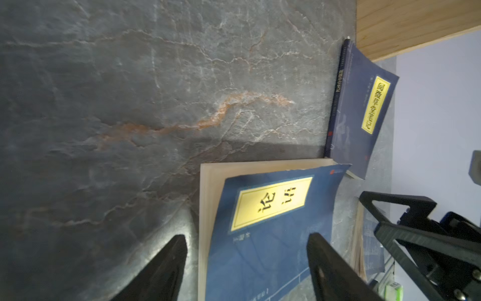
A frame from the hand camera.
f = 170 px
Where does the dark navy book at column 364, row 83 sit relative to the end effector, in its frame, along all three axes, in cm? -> 21.1 centimetres right, 5.1 centimetres up, 24.0 centimetres forward.
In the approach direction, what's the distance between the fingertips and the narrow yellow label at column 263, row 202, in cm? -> 3.8 centimetres.
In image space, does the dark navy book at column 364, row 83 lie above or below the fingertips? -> Above.
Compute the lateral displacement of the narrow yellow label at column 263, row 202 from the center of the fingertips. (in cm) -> 1.7 centimetres right.
